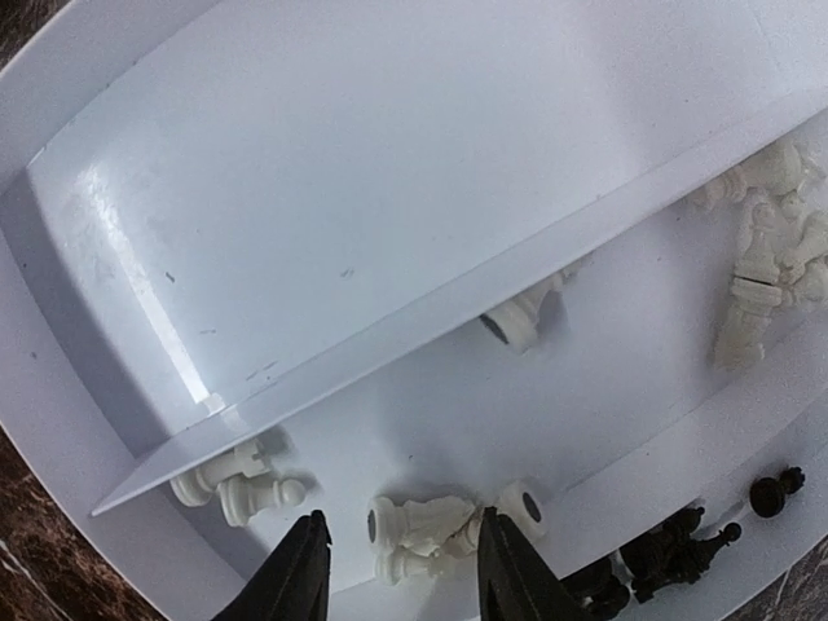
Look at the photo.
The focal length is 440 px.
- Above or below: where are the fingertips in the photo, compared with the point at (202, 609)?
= Above.
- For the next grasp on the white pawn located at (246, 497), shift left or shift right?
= left
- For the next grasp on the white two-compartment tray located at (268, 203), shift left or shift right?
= left
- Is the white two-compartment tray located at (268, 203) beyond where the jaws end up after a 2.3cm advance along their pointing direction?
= Yes.
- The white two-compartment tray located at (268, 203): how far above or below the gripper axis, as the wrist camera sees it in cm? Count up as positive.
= 6.6
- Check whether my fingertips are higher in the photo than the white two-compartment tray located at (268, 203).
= No.
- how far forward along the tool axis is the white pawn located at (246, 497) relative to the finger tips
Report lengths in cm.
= 2.0
